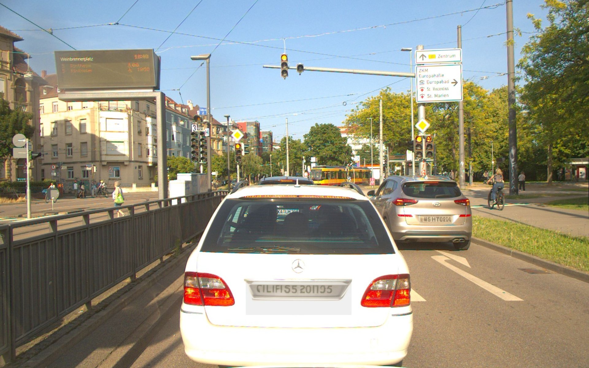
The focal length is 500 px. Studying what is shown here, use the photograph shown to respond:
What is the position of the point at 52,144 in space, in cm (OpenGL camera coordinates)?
(-3841, 546, -7720)

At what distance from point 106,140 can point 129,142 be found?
11.2 ft

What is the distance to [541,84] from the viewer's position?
26.5 m

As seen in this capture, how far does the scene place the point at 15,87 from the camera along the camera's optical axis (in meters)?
50.9

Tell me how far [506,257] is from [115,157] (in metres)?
71.0

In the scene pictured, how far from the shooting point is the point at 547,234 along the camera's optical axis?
1175cm

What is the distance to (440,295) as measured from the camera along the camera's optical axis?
671 cm

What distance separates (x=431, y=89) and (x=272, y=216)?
1664cm

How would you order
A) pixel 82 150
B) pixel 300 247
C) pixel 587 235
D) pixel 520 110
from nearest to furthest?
pixel 300 247
pixel 587 235
pixel 520 110
pixel 82 150

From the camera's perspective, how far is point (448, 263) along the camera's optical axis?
9333 millimetres

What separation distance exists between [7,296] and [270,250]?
186 centimetres

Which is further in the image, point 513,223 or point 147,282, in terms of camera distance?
point 513,223

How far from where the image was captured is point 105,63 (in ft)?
27.1

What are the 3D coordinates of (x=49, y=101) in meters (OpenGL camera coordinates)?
(-39.30, 11.98, -77.83)

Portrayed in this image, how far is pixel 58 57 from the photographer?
8337 millimetres

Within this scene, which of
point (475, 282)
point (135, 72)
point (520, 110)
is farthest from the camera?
point (520, 110)

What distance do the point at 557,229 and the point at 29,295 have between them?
12080 millimetres

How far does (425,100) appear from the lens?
19055 mm

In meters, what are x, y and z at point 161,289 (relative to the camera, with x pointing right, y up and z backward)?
(-1.80, -1.34, -6.46)

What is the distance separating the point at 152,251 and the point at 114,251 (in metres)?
1.65

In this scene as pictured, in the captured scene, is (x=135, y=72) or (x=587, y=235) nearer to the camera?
(x=135, y=72)

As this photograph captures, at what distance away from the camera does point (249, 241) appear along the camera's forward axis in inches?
139

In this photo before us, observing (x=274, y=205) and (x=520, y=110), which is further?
(x=520, y=110)
